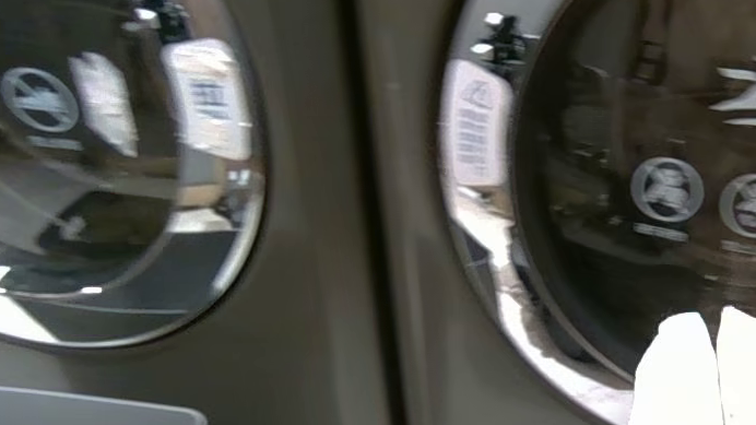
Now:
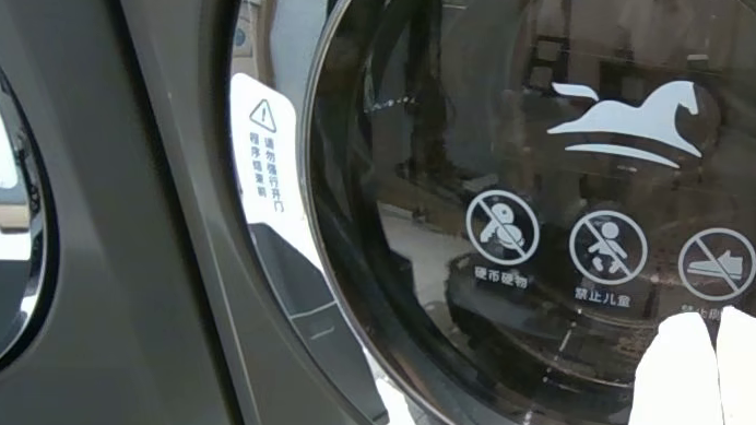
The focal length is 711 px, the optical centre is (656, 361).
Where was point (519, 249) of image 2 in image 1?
[681, 208]
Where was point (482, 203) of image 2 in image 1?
[649, 168]
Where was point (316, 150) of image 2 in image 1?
[521, 124]
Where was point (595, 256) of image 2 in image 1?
[743, 213]
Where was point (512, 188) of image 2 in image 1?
[680, 156]
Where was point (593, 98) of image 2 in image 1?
[753, 81]
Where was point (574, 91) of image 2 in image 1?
[736, 74]
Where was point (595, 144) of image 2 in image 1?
[752, 119]
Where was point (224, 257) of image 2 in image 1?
[416, 217]
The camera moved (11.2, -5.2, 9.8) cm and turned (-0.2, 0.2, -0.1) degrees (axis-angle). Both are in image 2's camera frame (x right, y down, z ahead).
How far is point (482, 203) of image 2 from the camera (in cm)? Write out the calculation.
Same point in image 1: (649, 168)
Lens distortion: small
Without the rotation = (649, 168) rotated by (0.2, -0.2, 0.1) degrees = (647, 165)
Parallax in x = 647 - 482 = 165 px
Pixels from centre = 647 - 656 = -9 px
Depth = (focal length × move right - pixels from centre × move ahead) / parallax = (711 × 11.2 - (-9) × 9.8) / 165 = (7963.2 - (-88.2)) / 165 = 8051.4 / 165 = 48.8 cm
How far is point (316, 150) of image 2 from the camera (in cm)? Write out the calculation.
Same point in image 1: (521, 124)
Lens distortion: small
Without the rotation = (521, 124) rotated by (0.2, -0.2, 0.1) degrees = (519, 121)
Parallax in x = 519 - 316 = 203 px
Pixels from centre = 519 - 656 = -137 px
Depth = (focal length × move right - pixels from centre × move ahead) / parallax = (711 × 11.2 - (-137) × 9.8) / 203 = (7963.2 - (-1342.6)) / 203 = 9305.8 / 203 = 45.8 cm
